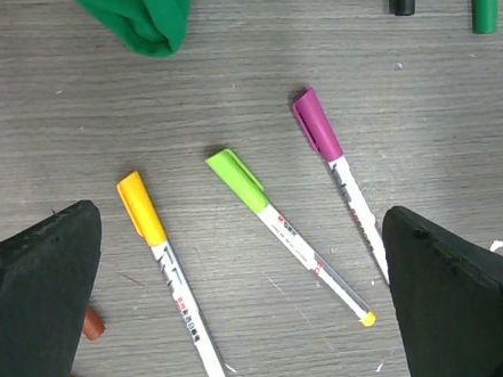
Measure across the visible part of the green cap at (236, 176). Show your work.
Actual size ≈ 4.0 cm
Edges: (217, 154), (264, 208)
Apparent size = sqrt((264 - 217)^2 + (208 - 154)^2) = 72 px
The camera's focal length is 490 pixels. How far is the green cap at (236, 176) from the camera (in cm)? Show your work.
Distance = focal length * actual size / apparent size = 490 * 4.0 / 72 = 27.2 cm
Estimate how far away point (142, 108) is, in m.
0.267
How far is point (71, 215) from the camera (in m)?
0.132
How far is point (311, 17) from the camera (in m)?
0.271
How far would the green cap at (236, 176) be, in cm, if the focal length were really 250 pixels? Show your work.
Distance = focal length * actual size / apparent size = 250 * 4.0 / 72 = 13.9 cm
